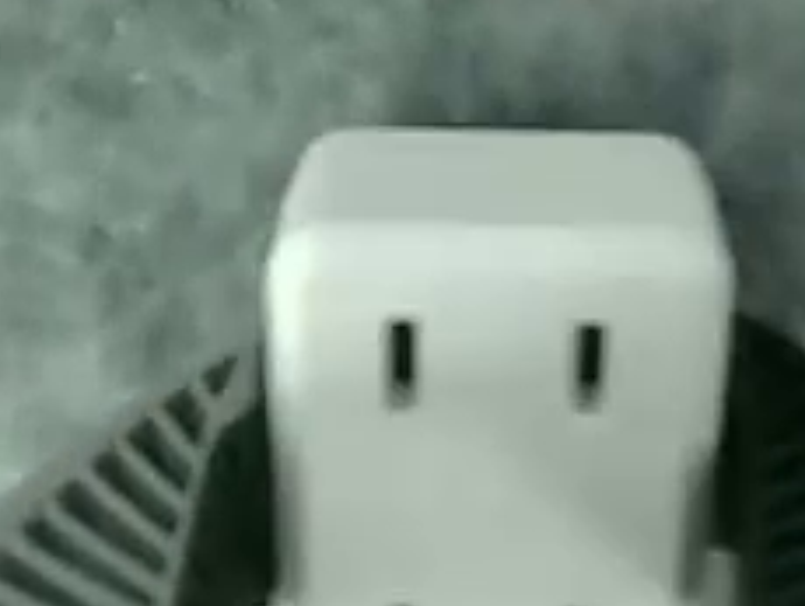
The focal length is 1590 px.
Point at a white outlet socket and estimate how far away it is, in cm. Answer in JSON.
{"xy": [498, 534], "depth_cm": 9.9}
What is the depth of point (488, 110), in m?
0.116
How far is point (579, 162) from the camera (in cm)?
10.4
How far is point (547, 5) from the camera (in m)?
0.114
